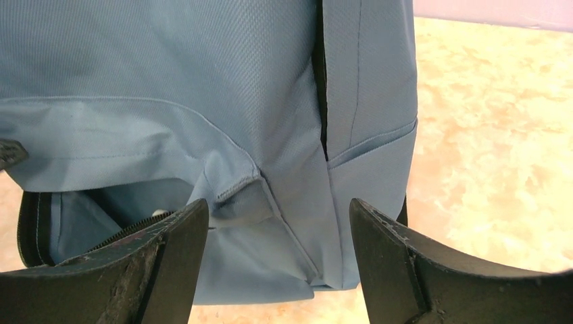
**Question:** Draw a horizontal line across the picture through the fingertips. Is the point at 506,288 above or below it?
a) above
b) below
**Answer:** b

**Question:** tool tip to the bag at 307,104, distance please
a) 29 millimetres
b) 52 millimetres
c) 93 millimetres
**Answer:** b

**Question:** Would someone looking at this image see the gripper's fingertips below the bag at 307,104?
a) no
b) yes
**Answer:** b

